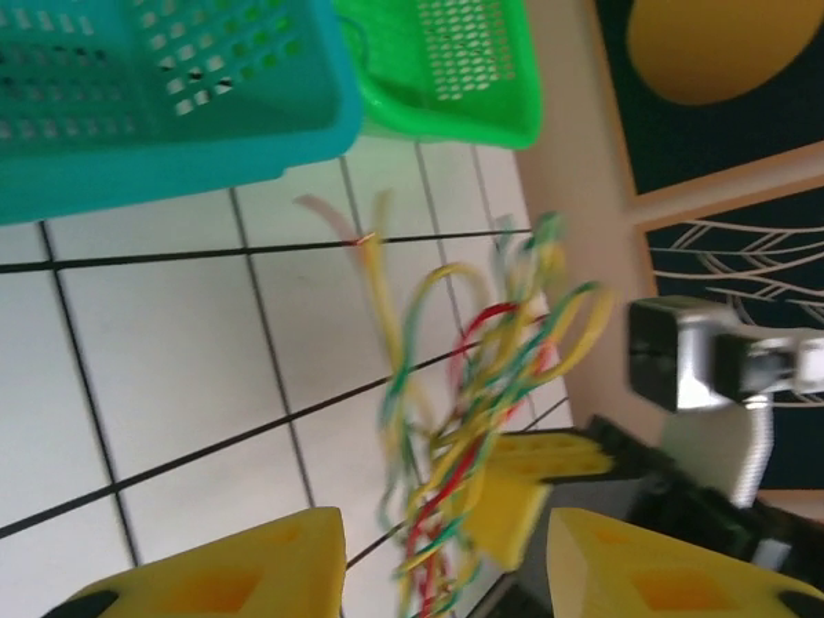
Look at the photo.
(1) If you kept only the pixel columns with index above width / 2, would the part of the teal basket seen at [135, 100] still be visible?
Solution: no
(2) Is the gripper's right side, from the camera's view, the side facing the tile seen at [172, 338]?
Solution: no
